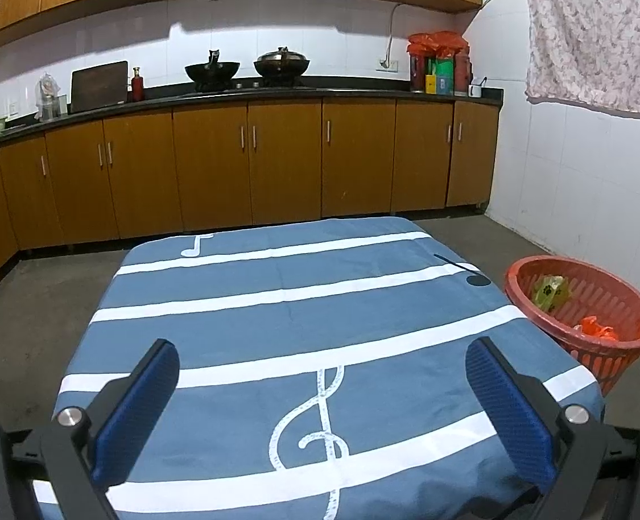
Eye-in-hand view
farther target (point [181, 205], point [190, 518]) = point [181, 205]
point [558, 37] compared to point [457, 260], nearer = point [457, 260]
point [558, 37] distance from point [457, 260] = 5.5 ft
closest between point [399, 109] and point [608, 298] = point [608, 298]
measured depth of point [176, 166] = 5.2 ft
